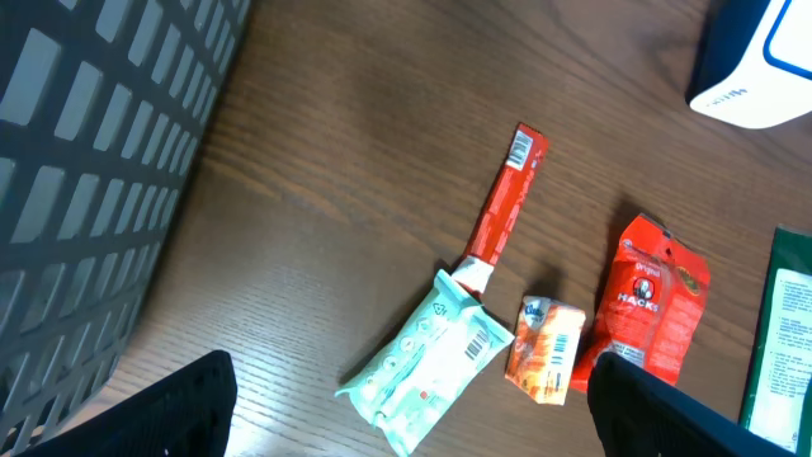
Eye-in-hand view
**The red stick pack near (528, 147) on the left side of the tool? Write 1 for yes and 0 for no.**
0

**What distance lies between the white cube scanner and the tips of the gripper? Round it.**
41 cm

**In a straight line, how far is the package near (655, 293) from the fingertips? Round it.**
31 cm

**remaining gripper advance to the red stick pack near (528, 147)? Round it.**
28 cm

